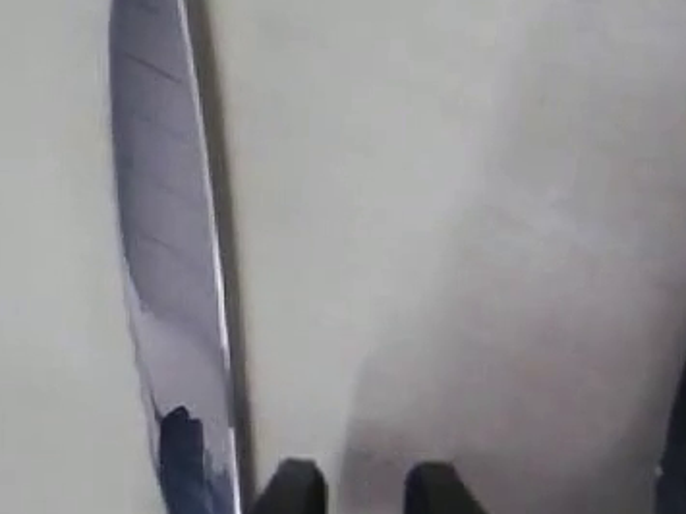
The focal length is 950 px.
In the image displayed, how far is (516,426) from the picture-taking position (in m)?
0.12

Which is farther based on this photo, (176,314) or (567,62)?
(176,314)

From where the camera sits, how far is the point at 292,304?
0.446 ft

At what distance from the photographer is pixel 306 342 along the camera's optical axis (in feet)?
0.45

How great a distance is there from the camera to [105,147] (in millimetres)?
146

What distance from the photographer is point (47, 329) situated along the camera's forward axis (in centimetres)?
15.4

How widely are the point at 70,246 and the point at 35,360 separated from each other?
21 millimetres

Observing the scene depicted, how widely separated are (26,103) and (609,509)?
0.345ft

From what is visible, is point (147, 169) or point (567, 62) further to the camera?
point (147, 169)

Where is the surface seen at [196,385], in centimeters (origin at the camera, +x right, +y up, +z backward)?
(-2.2, -1.9, -14.2)

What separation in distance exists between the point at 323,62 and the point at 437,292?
0.114 ft

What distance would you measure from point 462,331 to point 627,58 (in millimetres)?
40

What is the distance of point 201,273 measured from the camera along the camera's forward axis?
139mm

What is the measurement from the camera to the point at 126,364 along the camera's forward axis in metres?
0.15

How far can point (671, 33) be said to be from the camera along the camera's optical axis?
0.11 meters

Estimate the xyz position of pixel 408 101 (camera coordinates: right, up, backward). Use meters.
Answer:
(0.009, 0.020, -0.126)

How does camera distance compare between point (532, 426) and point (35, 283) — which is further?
point (35, 283)

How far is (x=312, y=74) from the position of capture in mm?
131

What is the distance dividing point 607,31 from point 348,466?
6.8 centimetres

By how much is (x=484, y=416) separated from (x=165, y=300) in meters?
0.05

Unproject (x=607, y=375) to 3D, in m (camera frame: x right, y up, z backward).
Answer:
(0.033, -0.015, -0.120)
